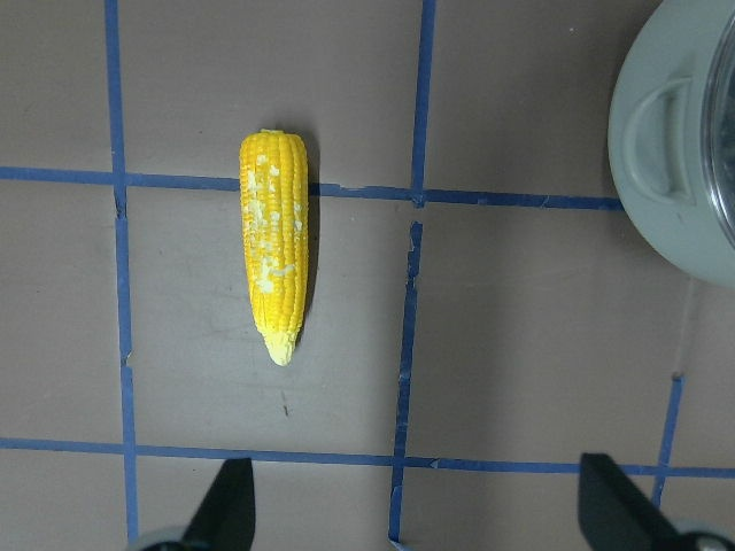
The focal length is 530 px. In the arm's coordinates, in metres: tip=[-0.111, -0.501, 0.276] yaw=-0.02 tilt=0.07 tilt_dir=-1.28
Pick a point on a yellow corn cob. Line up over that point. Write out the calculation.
Yellow corn cob: at (273, 189)
Going straight down, the gripper lands at: (380, 285)
Gap right in the image ≈ -0.077 m
Gap up in the image ≈ 0.081 m
Image right, in the arm's axes = (cos(yaw), sin(yaw)) = (cos(-0.02), sin(-0.02)) = (1.000, -0.020)
Image up, in the arm's axes = (-sin(yaw), cos(yaw)) = (0.020, 1.000)
Move = gap right × image right + gap up × image up = -0.077 × (1.000, -0.020) + 0.081 × (0.020, 1.000) = (-0.075, 0.083) m
Target = tip + move = (-0.111, -0.501) + (-0.075, 0.083) = (-0.186, -0.418) m
Distance to move = √((-0.075)² + 0.083²) = 0.112 m
Already lined up (within 0.02 m)? 0.112 ≥ 0.02, so no
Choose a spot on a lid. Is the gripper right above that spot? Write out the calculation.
Lid: at (718, 117)
Going straight down, the gripper lands at: (380, 285)
Gap right in the image ≈ 0.185 m
Gap up in the image ≈ 0.117 m
Image right, in the arm's axes = (cos(yaw), sin(yaw)) = (cos(-0.02), sin(-0.02)) = (1.000, -0.020)
Image up, in the arm's axes = (-sin(yaw), cos(yaw)) = (0.020, 1.000)
Move = gap right × image right + gap up × image up = 0.185 × (1.000, -0.020) + 0.117 × (0.020, 1.000) = (0.187, 0.113) m
Target = tip + move = (-0.111, -0.501) + (0.187, 0.113) = (0.076, -0.388) m
Distance to move = √(0.187² + 0.113²) = 0.218 m
Lined up (within 0.02 m)? 0.218 ≥ 0.02, so no
